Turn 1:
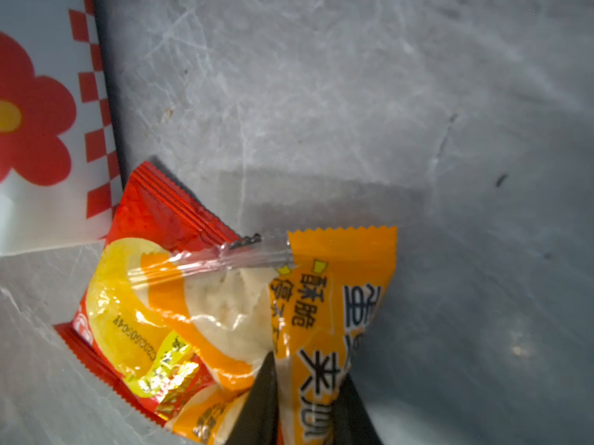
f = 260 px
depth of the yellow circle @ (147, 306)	107 mm
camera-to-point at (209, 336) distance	96 mm
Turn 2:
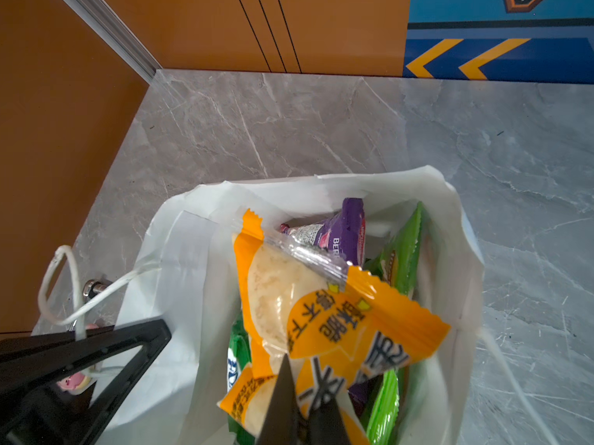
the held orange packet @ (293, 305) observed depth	93 mm
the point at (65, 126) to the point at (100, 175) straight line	115 mm
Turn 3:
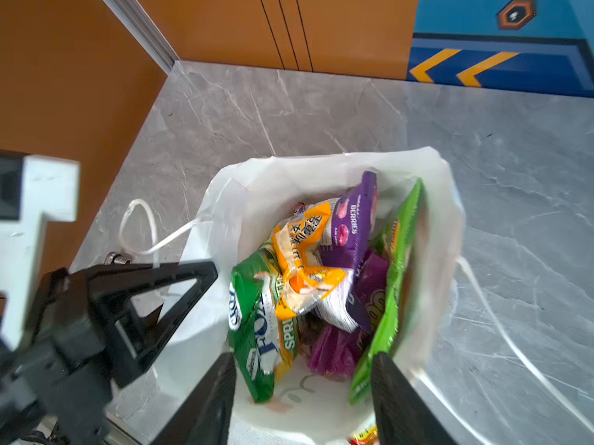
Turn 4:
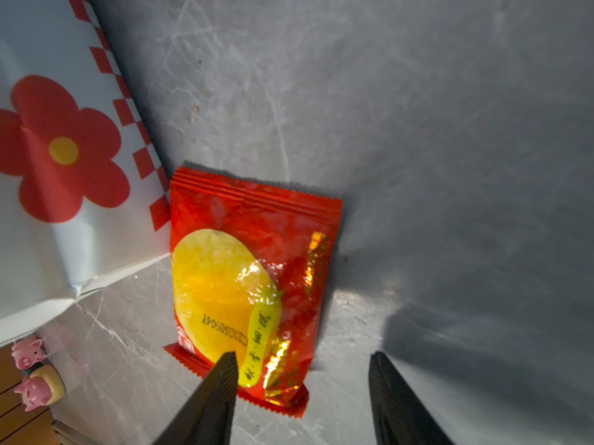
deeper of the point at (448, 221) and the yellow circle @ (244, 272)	the yellow circle @ (244, 272)
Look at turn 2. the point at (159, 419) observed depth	180 mm
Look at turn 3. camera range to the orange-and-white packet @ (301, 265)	226 mm
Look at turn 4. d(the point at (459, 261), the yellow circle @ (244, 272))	77 mm
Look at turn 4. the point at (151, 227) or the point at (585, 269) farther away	the point at (151, 227)
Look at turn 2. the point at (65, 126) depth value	548 mm
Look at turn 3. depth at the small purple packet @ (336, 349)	267 mm
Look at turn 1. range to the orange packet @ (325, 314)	71 mm
